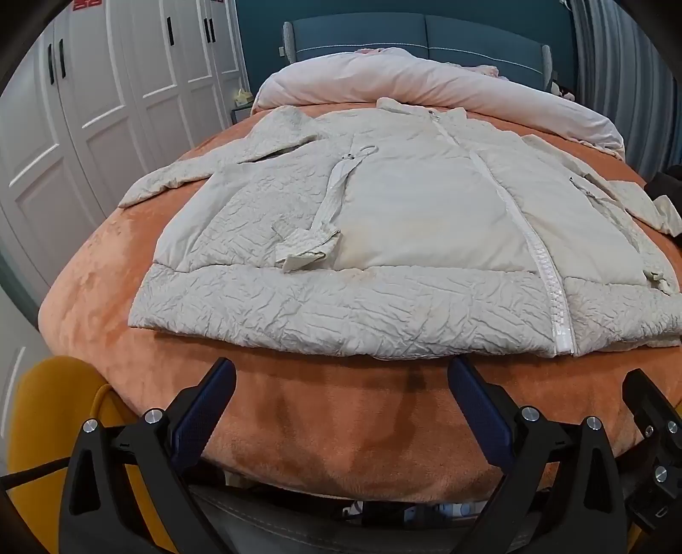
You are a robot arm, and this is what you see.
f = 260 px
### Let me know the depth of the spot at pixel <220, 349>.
14.8 cm

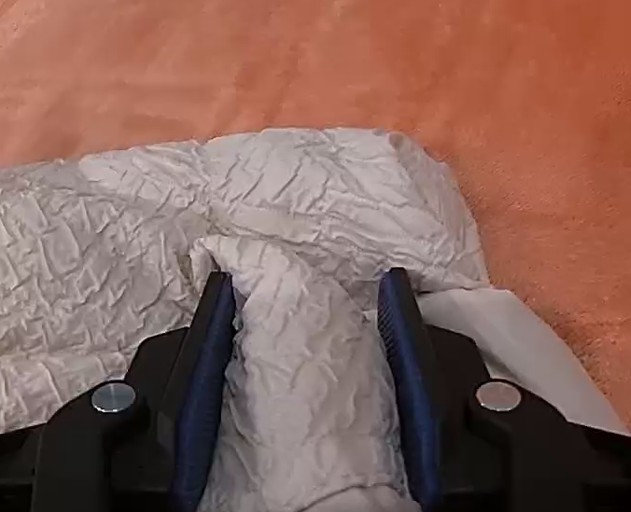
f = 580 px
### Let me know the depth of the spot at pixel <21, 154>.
30.1 cm

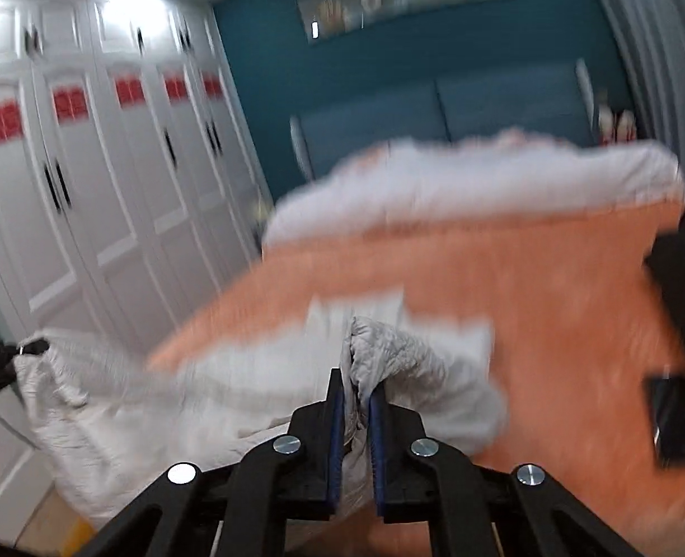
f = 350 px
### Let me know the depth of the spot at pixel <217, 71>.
210.4 cm

